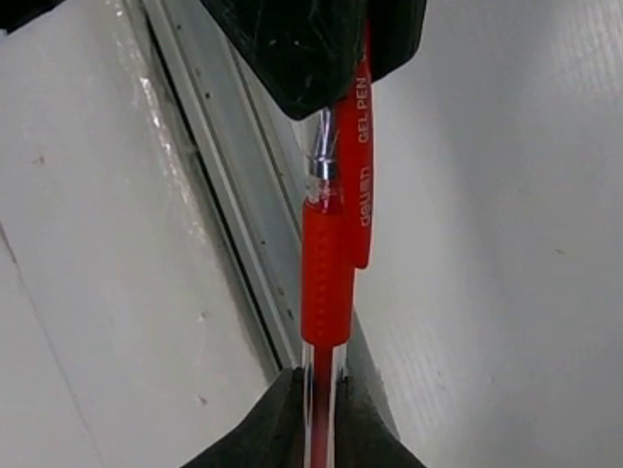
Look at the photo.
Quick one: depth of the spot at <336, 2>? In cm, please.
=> Approx. 9.1 cm
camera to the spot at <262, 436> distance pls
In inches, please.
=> Approx. 3.9 in
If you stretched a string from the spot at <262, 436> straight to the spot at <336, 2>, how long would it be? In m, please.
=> Approx. 0.063 m
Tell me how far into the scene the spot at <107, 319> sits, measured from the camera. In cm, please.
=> Approx. 41.7 cm
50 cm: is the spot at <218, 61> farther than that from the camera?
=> Nope
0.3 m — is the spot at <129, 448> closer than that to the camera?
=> Nope
